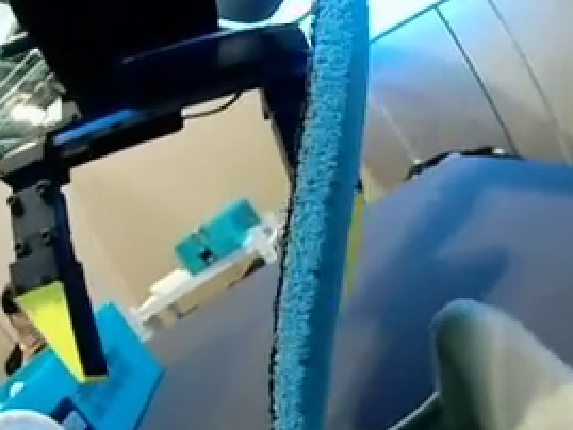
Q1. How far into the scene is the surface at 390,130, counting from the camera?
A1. 6.9 feet

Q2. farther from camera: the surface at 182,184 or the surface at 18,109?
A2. the surface at 18,109

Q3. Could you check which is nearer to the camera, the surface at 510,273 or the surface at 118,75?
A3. the surface at 118,75

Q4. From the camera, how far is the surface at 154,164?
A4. 7.9 feet

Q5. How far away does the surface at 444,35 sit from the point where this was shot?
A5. 6.3 feet

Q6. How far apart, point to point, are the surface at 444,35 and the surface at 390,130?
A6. 1.8 feet

